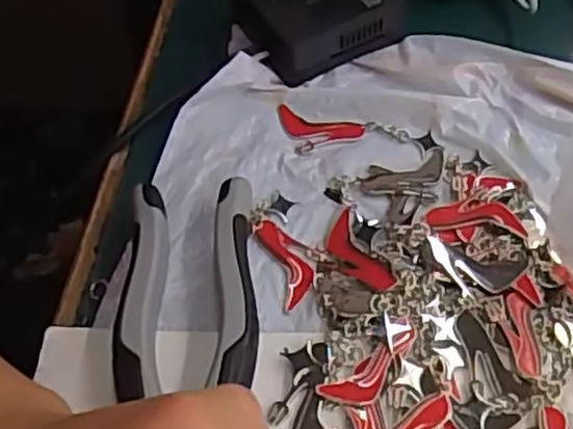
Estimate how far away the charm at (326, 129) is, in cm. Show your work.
Edge pixels: (277, 111), (364, 133)
True size ≈ 4.6 cm
Size in the image = sqrt((364 - 277)^2 + (133 - 111)^2) = 90 px
Focal length ≈ 730 px
Depth = focal length * true size / size in the image = 730 * 4.6 / 90 = 37.3 cm
